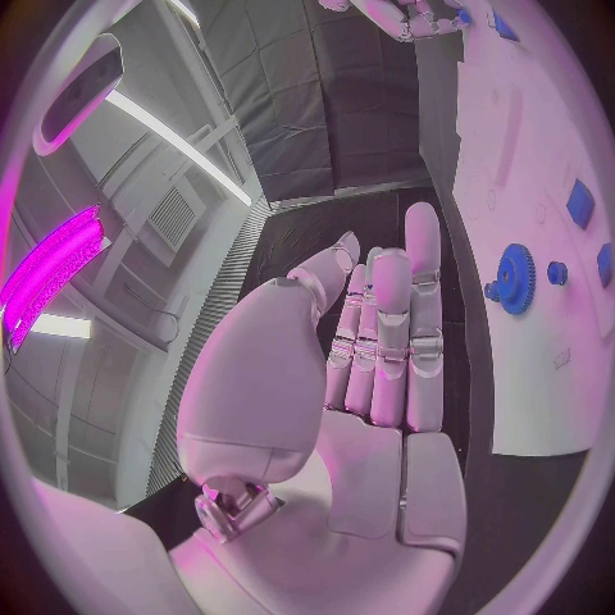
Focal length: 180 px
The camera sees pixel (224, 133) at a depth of 1.71 meters.
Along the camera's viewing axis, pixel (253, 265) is 1.20 meters out.
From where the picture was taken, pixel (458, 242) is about 0.26 meters away.
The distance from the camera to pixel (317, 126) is 0.76 meters.
